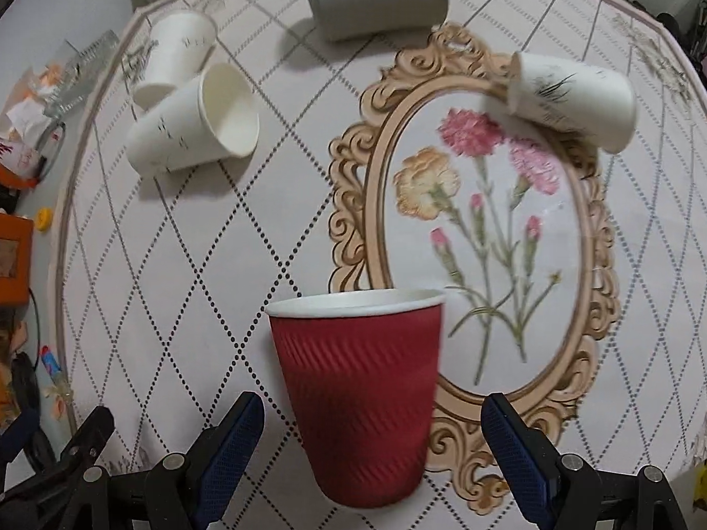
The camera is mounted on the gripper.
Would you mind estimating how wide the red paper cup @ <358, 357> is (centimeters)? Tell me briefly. Edge to edge, the red paper cup @ <358, 357> spans 6.4 centimeters.
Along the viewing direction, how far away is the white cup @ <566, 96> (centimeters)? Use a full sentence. From the viewpoint of this photo, the white cup @ <566, 96> is 13.9 centimeters away.
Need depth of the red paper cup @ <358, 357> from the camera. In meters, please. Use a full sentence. Seen from the camera, the red paper cup @ <358, 357> lies at a depth of 0.117 meters.
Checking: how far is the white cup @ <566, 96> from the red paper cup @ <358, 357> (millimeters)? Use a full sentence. A string stretched from the white cup @ <566, 96> to the red paper cup @ <358, 357> would measure 204 millimeters.
